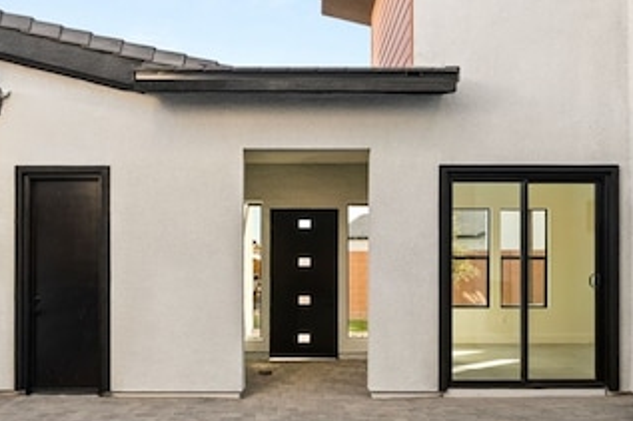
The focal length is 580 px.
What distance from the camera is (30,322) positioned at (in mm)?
5911

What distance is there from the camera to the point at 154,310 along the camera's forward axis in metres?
5.87

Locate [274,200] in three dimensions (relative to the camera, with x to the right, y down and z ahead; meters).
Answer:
(-0.63, -0.13, 8.65)

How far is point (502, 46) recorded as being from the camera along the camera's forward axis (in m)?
6.23

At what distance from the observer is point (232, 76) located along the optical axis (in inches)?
226

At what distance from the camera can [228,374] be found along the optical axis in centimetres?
582

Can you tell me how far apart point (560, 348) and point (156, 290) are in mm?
4312

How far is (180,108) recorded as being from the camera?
605cm

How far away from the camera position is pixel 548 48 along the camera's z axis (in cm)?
625

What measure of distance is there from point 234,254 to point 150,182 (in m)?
1.14

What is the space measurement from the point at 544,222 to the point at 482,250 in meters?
0.70

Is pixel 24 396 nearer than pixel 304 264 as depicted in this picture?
Yes

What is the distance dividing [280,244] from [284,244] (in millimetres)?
60

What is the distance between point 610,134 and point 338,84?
9.53 feet

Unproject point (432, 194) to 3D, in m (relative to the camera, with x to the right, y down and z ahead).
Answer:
(1.19, -0.15, 6.03)

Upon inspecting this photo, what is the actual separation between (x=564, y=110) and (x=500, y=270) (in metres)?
1.79

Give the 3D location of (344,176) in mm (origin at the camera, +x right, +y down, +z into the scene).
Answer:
(408, -484, 8670)

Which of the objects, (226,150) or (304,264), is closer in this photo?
(226,150)

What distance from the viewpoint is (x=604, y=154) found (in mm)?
6186

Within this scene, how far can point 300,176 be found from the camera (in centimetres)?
864
